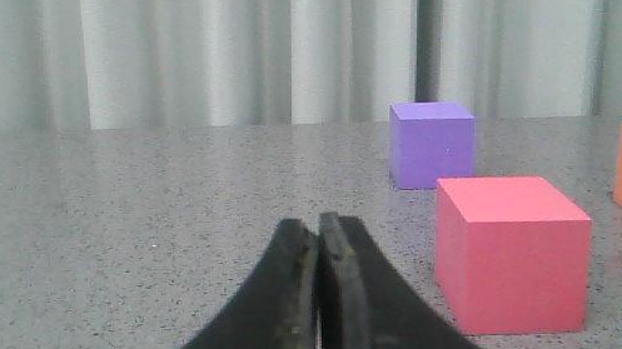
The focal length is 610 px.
the pinkish-red block at pixel (511,234) vs the purple cube at pixel (431,133) closest	the pinkish-red block
breadth of the pinkish-red block at pixel (511,234)	8.1cm
